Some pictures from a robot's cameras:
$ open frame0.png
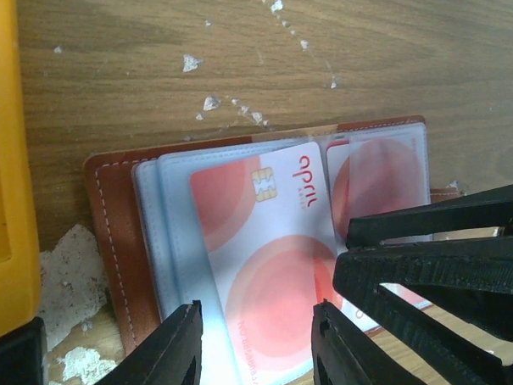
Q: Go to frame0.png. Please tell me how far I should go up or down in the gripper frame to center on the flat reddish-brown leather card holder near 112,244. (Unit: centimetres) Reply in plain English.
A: Go 1.5cm up.
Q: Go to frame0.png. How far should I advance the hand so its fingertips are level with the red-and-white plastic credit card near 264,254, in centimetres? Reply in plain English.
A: Around 3.2cm forward.
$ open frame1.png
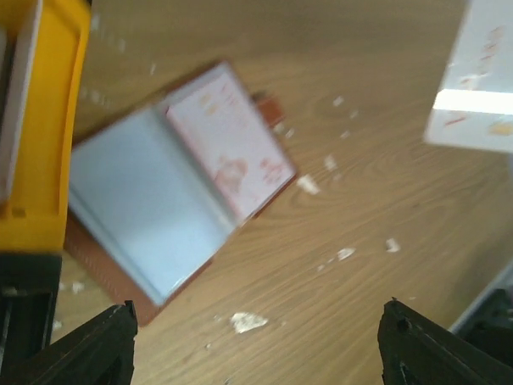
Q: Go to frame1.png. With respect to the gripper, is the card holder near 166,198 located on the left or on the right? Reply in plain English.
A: From what I can see, left.
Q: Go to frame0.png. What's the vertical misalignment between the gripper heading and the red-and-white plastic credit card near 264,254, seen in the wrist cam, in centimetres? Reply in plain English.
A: 0.3cm up relative to the gripper axis.
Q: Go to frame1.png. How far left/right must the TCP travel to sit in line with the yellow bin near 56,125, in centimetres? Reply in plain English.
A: 8.8cm left, approximately.
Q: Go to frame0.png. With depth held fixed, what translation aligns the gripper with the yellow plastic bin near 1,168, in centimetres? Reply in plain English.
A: It needs 5.1cm left and 5.0cm up.
